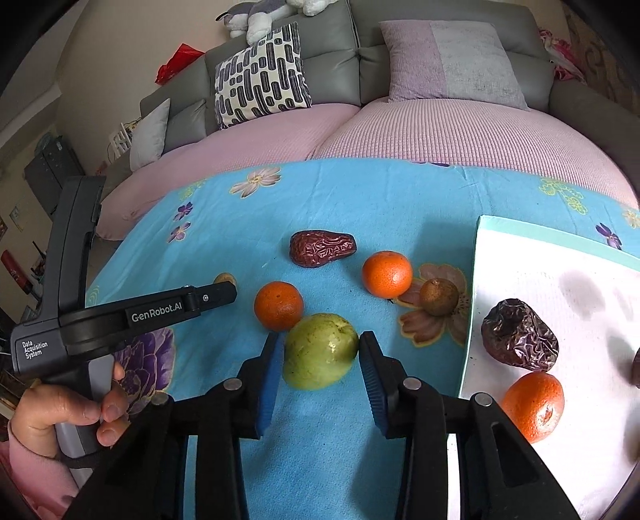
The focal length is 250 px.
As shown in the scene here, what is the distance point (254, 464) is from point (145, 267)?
29.8cm

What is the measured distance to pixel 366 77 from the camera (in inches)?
25.46

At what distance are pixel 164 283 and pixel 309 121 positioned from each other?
55.7 cm

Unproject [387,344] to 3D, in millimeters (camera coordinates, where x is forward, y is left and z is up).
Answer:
(150, -44, -44)

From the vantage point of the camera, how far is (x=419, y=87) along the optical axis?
46.3cm

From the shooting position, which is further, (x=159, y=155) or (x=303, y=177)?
(x=159, y=155)

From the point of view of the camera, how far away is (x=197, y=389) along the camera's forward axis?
157 millimetres

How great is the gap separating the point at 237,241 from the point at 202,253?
5.0cm

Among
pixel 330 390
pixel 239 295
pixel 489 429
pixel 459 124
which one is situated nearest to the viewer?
pixel 489 429

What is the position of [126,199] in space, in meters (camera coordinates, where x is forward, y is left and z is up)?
(0.787, 0.837, 0.330)

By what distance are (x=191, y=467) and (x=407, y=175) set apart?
0.345 metres

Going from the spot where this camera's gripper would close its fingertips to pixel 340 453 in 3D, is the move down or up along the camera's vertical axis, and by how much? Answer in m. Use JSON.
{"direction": "down", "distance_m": 0.063}

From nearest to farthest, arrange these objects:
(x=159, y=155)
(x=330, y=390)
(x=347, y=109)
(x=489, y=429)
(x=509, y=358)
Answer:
(x=489, y=429), (x=509, y=358), (x=330, y=390), (x=347, y=109), (x=159, y=155)

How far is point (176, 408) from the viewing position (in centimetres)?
6.6

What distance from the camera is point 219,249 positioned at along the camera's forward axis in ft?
0.858

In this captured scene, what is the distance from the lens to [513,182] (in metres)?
0.209

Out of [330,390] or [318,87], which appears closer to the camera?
[330,390]

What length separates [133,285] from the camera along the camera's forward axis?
26.9cm

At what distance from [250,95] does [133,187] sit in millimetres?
653

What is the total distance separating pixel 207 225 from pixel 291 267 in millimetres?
163

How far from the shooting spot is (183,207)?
371 millimetres

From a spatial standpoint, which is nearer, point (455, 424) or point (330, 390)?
point (455, 424)

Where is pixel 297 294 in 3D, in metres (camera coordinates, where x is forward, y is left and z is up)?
(0.173, 0.015, -0.013)

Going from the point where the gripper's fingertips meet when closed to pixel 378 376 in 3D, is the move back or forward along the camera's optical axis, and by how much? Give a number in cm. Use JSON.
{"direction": "back", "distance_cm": 4.5}

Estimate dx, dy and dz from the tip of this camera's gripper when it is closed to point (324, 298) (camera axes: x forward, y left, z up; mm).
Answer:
(57, -3, 19)

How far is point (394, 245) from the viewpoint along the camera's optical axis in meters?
0.201

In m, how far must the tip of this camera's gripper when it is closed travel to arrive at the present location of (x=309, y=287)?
0.073
